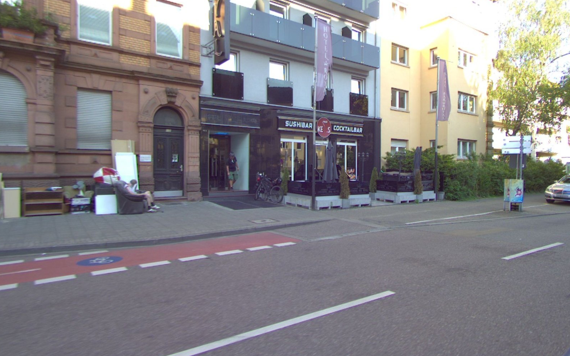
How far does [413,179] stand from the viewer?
16814 millimetres

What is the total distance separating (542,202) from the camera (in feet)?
54.1

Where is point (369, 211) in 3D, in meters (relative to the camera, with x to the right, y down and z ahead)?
(3.08, 1.17, 12.91)

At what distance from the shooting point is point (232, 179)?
53.7 feet

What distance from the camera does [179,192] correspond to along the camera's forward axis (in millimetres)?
14938

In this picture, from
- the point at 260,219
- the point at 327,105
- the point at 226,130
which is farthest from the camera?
the point at 327,105

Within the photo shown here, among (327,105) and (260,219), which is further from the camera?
(327,105)

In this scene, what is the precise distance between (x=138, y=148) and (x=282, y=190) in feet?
19.0

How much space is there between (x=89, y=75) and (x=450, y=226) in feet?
42.0

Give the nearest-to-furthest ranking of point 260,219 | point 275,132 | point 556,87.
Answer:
point 260,219 < point 275,132 < point 556,87

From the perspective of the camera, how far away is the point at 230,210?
12.2m

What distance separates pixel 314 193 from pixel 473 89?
15.9m

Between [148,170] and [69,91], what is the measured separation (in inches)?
144

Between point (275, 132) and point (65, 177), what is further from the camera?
point (275, 132)

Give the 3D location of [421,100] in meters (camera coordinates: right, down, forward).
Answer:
(9.20, -5.02, 23.44)

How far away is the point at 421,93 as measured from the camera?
76.9 feet

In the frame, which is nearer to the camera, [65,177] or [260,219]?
[260,219]

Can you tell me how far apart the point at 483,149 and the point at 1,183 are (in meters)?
26.1

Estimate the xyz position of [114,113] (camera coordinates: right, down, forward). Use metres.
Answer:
(-6.25, -2.31, 13.29)

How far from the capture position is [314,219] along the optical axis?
429 inches

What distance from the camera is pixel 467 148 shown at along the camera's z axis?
78.6 feet

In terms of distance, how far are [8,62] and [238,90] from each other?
7945 mm

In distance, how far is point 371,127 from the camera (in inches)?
812
